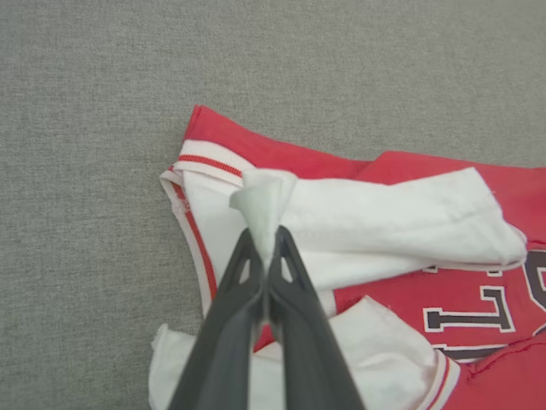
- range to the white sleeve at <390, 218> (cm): 14.4
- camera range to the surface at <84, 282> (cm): 15.1
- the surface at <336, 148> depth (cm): 21.4
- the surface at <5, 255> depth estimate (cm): 14.4
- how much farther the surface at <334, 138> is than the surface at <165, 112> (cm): 2.9
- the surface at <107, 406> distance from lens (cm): 14.0
